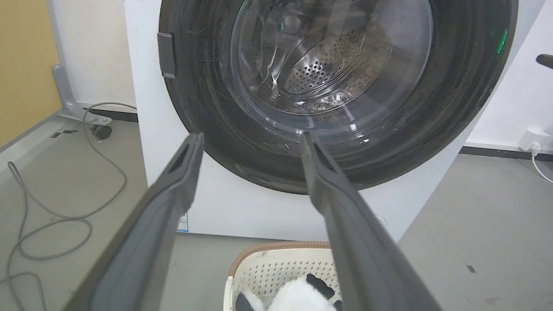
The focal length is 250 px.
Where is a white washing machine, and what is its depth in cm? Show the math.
Pixel: (341, 44)
Opposite edges: (135, 96), (489, 96)
Size in pixels = 489 - 135 = 354 px
Real size ≈ 55.8 cm
Depth = focal length · real size / size in pixels = 250 · 55.8 / 354 = 39.4 cm
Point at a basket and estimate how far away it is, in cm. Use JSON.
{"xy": [271, 264], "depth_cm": 47.8}
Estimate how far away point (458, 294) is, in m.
0.560
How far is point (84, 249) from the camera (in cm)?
57.9
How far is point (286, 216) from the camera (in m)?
0.565
